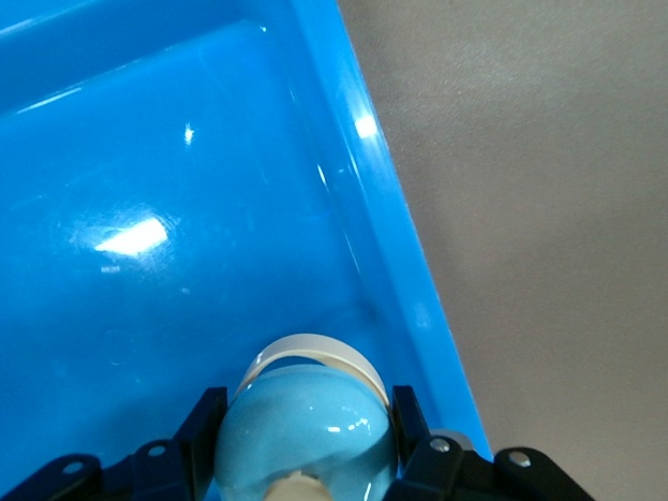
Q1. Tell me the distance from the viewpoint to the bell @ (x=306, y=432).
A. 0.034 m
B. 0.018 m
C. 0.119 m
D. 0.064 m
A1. C. 0.119 m

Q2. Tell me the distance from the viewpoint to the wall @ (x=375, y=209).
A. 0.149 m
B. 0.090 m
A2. A. 0.149 m

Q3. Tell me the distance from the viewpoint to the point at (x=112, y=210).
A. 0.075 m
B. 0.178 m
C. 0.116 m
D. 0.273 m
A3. B. 0.178 m

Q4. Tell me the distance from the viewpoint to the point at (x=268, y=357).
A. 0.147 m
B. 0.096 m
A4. A. 0.147 m

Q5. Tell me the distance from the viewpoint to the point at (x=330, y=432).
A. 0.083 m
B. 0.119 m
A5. B. 0.119 m

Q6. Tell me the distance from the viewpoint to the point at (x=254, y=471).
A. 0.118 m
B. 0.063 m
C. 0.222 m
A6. A. 0.118 m

